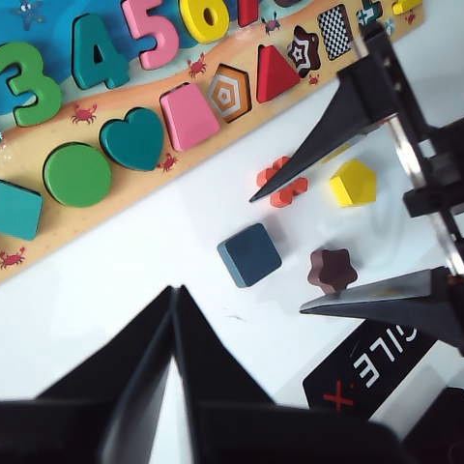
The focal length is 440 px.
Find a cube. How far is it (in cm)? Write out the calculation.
Position in the image: (249, 255)
Endpoints: (228, 268), (273, 243)
Apparent size = √((273 − 228)² + (268 − 243)²) = 51 px
Physical size ≈ 3.5 cm
Depth = focal length × physical size ÷ apparent size = 440 × 3.5 ÷ 51 = 30.2 cm
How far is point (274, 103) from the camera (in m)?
0.30
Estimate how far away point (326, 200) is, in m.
0.32
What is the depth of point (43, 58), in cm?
22.2
